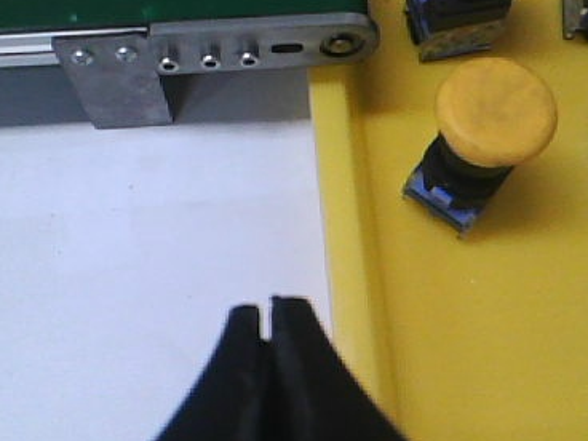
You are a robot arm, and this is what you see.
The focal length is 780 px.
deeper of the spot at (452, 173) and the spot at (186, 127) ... spot at (186, 127)
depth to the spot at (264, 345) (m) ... 0.100
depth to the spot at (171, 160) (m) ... 0.327
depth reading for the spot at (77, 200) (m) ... 0.320
